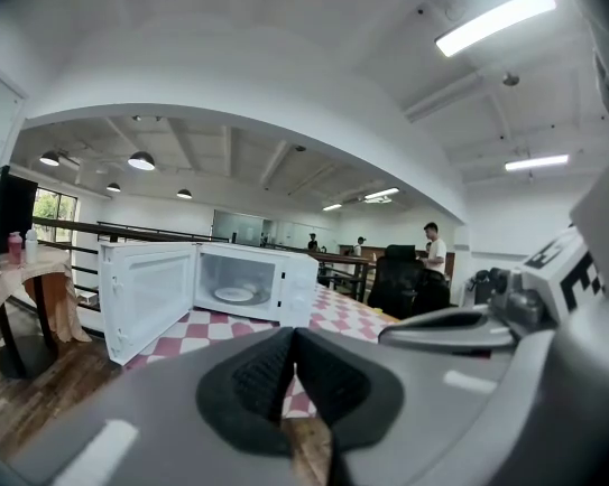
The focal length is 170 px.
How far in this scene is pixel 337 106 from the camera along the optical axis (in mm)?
1743

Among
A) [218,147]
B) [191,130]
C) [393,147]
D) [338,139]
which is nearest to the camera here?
[338,139]

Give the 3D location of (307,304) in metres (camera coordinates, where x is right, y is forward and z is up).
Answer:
(0.013, 0.558, -0.208)

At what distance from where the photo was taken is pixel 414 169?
2405 mm

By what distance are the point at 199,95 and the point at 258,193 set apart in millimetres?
4399

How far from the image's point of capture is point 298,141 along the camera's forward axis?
1.671 meters

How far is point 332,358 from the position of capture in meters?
0.073

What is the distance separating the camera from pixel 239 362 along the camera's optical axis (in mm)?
62

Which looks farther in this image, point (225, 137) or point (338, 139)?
point (225, 137)

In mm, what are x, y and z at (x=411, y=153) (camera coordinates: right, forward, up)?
(1763, 2377, 1445)

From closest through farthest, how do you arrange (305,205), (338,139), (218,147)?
(338,139), (218,147), (305,205)

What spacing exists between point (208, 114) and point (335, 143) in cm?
135.1

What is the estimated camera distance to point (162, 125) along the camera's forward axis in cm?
250.6

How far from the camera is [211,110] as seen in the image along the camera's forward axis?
1162 mm

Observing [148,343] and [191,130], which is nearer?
[148,343]

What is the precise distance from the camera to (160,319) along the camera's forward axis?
0.339 m

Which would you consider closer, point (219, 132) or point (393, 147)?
point (393, 147)

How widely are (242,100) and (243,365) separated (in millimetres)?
1966

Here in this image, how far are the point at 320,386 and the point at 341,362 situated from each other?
0.031 m

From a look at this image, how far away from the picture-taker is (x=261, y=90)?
135.4 cm

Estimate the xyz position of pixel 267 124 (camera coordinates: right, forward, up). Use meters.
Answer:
(-0.340, 1.422, 1.155)

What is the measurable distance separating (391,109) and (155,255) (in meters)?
3.416

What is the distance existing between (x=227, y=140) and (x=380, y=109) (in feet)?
11.069
